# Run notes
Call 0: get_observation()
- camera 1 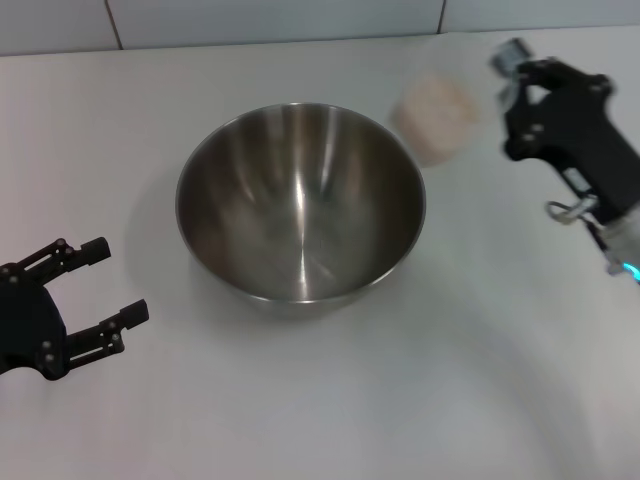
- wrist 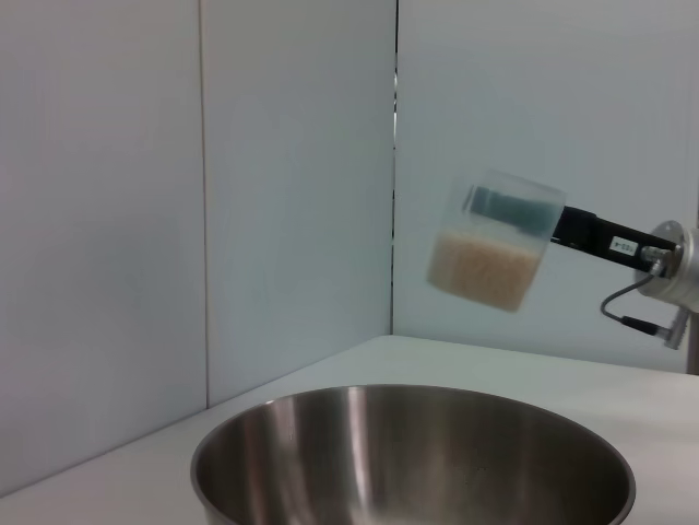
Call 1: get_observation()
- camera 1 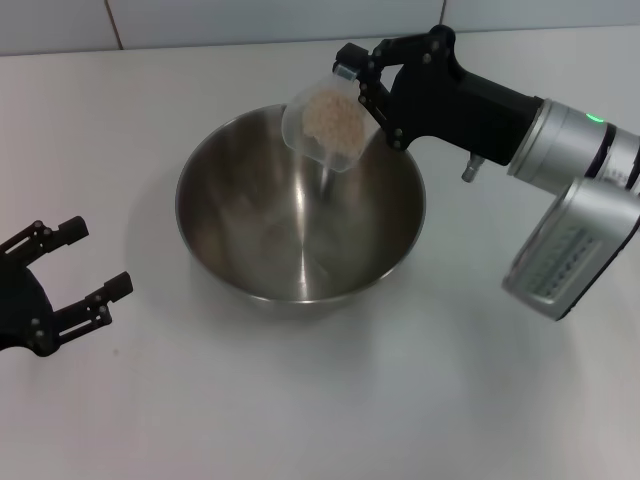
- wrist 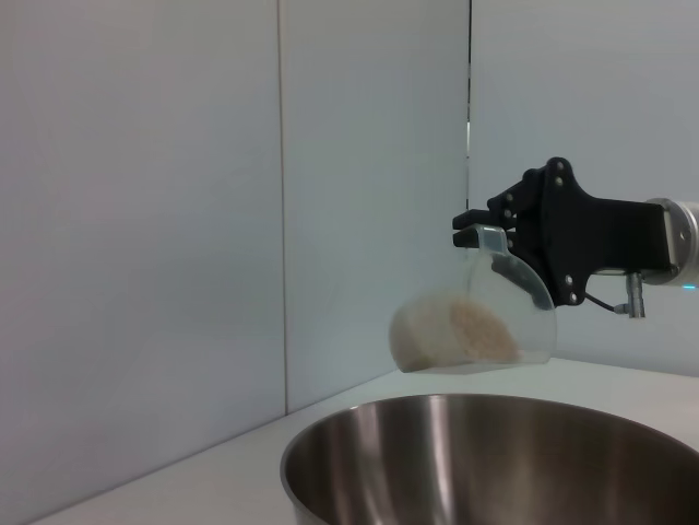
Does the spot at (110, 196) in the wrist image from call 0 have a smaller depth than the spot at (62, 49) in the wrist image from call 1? no
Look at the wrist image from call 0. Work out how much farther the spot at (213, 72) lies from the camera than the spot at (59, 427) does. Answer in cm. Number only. 12.0
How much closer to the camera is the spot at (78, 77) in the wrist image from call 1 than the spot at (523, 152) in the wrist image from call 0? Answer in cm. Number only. 40.6
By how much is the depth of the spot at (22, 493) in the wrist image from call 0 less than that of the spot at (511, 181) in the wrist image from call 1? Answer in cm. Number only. 44.5
